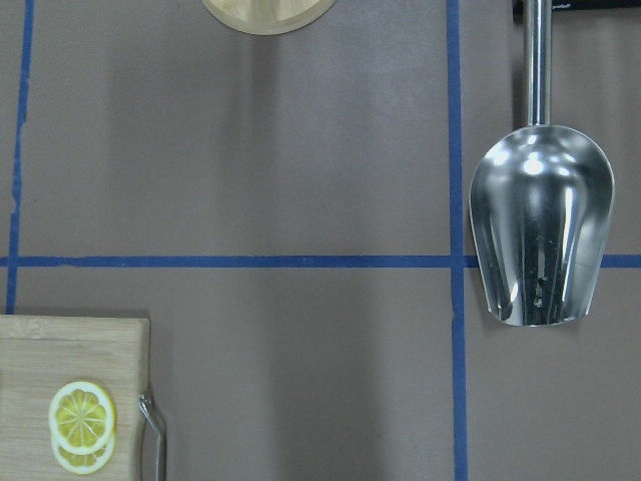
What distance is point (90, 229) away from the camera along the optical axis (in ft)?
1.384

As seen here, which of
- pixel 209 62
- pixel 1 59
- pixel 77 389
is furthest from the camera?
pixel 1 59

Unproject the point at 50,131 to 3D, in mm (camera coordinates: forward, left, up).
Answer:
(437, 256, 101)

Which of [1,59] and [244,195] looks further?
[1,59]

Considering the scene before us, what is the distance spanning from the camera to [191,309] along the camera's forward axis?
401 mm

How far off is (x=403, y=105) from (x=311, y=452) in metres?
0.295

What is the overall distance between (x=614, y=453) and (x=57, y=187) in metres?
0.515

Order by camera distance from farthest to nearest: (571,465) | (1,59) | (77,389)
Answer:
(1,59), (77,389), (571,465)

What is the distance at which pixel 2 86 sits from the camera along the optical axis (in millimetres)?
449

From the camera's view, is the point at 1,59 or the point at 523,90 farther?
the point at 1,59

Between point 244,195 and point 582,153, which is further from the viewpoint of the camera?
point 244,195

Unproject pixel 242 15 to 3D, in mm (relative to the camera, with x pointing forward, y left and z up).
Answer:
(407, 69, 197)

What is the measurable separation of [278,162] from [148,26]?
0.183 m

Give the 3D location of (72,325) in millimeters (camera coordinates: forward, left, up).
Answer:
(399, 215, -74)

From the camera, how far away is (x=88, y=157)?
42.8 centimetres

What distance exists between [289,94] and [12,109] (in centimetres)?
27.4

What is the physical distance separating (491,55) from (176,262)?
31.7 centimetres

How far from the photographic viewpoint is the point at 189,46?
1.382 ft

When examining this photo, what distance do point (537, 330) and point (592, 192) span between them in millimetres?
111

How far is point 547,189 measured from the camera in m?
0.323

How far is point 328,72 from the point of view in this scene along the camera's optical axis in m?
0.399

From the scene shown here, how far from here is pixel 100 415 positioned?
38.0cm

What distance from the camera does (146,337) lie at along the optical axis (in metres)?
0.397
